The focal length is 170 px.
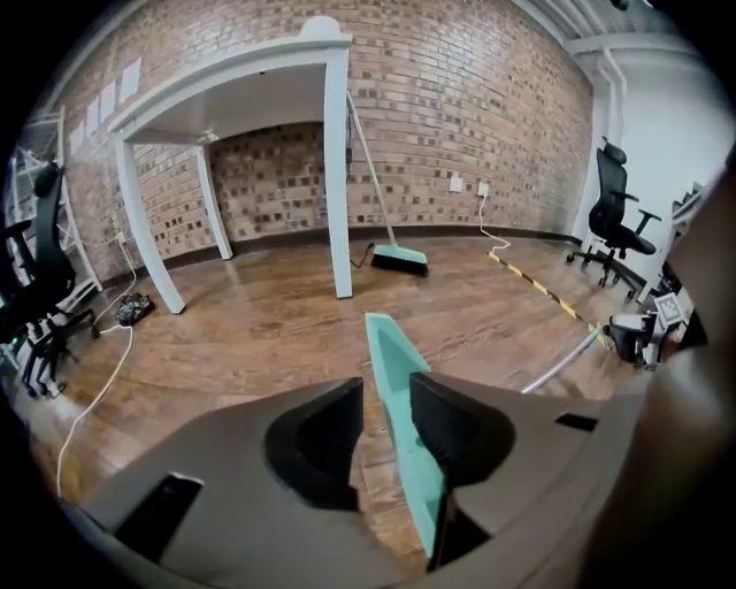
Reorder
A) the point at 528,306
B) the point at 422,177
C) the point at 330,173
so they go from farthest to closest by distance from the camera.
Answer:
the point at 422,177
the point at 528,306
the point at 330,173

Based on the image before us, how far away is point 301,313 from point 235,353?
0.735 ft

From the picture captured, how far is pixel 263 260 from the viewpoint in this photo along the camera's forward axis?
0.82m

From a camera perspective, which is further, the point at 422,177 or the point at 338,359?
the point at 422,177

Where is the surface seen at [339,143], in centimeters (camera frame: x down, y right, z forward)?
(-35.9, -8.7, 34.1)

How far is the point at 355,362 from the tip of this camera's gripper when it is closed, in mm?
298

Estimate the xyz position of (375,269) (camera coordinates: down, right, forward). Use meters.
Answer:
(-0.091, -0.001, 0.742)

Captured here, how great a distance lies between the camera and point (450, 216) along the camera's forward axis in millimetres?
1082

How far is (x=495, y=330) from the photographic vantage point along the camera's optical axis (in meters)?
0.46

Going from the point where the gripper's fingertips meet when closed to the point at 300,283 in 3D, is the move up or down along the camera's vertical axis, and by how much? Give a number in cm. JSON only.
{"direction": "up", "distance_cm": 8.2}

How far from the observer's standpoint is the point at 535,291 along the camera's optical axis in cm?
62.3

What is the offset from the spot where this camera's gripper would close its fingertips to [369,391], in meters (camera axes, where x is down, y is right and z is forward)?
(0.154, -0.020, 0.215)

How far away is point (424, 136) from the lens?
760 mm

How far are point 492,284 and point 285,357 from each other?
80.1 centimetres

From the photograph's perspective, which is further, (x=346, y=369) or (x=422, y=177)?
(x=422, y=177)

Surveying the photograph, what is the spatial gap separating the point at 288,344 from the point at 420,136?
1.16 meters

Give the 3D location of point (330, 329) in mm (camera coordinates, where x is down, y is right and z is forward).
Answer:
(108, -125, 463)

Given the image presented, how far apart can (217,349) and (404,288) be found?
63.4cm

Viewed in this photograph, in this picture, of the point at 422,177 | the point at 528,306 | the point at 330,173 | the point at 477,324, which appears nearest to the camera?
the point at 330,173

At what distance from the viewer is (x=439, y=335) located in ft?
1.48

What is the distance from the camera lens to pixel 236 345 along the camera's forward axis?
395mm

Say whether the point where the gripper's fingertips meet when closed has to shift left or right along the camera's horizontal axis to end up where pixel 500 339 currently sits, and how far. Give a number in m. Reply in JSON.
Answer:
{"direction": "right", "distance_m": 0.351}

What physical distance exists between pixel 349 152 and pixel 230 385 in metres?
0.82

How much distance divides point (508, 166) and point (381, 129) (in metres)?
0.97

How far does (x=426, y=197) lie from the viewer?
97.5 cm

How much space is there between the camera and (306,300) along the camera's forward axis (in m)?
0.56

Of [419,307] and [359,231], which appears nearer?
[419,307]
